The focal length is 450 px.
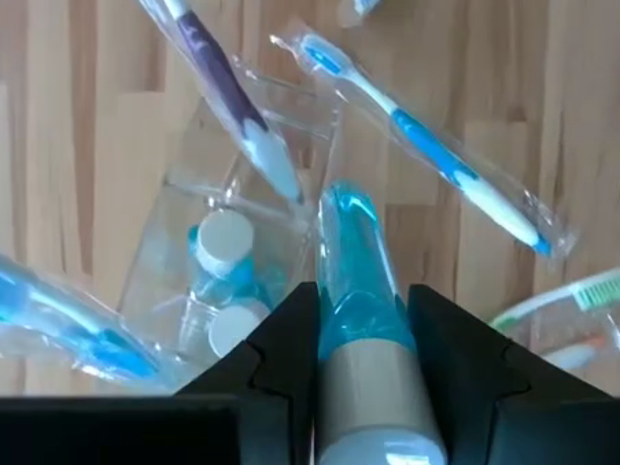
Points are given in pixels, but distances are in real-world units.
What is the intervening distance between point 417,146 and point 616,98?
0.380ft

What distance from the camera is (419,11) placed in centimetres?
25.4

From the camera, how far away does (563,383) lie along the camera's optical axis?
2.37 inches

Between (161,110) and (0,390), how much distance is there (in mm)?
206

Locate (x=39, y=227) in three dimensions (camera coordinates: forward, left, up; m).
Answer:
(0.279, 0.168, 0.003)

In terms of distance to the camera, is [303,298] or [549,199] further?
[549,199]

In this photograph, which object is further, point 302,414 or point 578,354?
point 578,354

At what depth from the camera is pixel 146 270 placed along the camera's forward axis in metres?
0.27

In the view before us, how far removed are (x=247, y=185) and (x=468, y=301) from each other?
0.15m

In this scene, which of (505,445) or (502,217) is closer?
(505,445)

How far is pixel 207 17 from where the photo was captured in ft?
0.87

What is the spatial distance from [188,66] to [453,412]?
252 millimetres

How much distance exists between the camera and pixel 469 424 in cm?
6.6

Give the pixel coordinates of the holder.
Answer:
[221,246]

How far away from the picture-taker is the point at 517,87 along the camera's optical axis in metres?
0.25

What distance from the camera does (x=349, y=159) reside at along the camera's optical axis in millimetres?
261

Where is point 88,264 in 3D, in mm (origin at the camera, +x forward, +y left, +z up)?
(277, 137, -20)

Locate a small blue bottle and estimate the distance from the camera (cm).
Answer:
(351, 266), 10.6 cm

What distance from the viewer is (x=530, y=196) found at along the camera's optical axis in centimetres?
25.2
